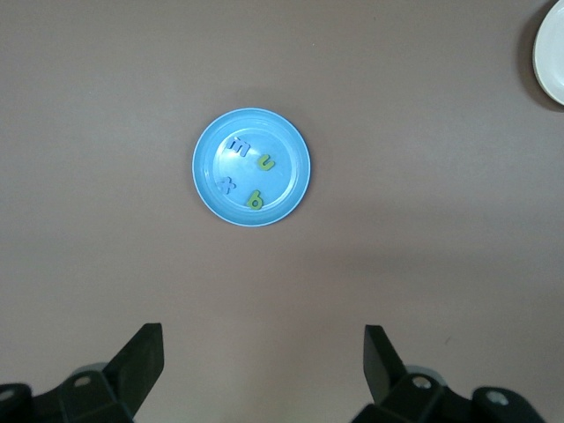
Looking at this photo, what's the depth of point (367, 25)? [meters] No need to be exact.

0.57 m

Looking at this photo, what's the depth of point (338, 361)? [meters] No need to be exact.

0.66 m

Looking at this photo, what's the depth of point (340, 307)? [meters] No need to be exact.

0.64 m

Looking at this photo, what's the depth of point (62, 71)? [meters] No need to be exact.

0.57 m

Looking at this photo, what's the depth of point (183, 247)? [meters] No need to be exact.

0.62 m

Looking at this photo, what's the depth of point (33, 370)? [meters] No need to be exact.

0.65 m

